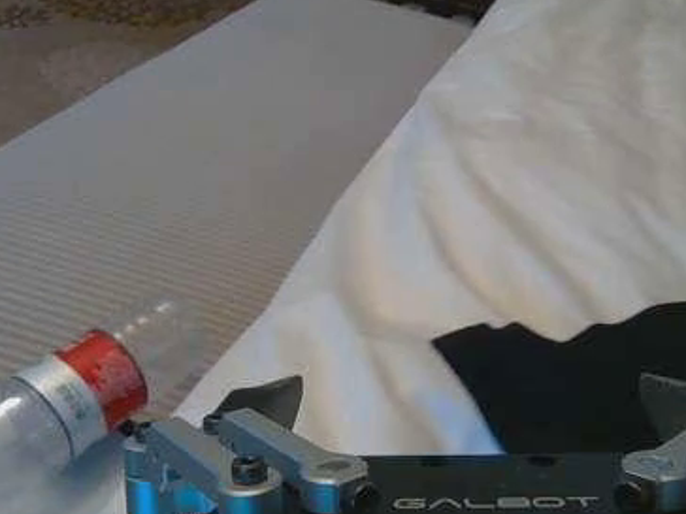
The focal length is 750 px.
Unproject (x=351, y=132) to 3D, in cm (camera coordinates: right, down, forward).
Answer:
(1.3, -16.2, 96.7)

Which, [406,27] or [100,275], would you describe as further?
[406,27]

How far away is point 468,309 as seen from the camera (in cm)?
39.3

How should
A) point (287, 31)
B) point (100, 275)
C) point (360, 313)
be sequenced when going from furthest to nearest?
point (287, 31)
point (100, 275)
point (360, 313)

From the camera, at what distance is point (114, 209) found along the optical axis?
0.750 m

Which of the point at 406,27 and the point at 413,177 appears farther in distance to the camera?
the point at 406,27

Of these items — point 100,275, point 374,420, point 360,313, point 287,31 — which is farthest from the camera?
point 287,31

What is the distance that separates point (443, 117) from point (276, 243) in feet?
0.686

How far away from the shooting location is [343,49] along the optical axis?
122.1 centimetres

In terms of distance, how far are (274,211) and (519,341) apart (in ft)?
1.510

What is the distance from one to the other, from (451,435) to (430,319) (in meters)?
0.083

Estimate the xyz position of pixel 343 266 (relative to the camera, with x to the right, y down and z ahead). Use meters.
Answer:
(0.002, 0.005, 0.445)

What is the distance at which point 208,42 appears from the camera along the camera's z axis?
1.159 meters

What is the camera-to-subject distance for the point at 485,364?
1.143 ft

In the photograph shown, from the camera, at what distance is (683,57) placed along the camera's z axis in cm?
85.2

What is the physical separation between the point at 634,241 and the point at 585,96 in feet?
0.909

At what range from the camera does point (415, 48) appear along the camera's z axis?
128.6 centimetres

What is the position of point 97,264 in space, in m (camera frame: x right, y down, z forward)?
(-0.212, 0.006, 0.678)

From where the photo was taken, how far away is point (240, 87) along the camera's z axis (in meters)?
1.036

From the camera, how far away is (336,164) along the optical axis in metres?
0.889

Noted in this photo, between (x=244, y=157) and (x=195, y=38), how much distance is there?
1.275 feet

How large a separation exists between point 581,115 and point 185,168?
0.427m
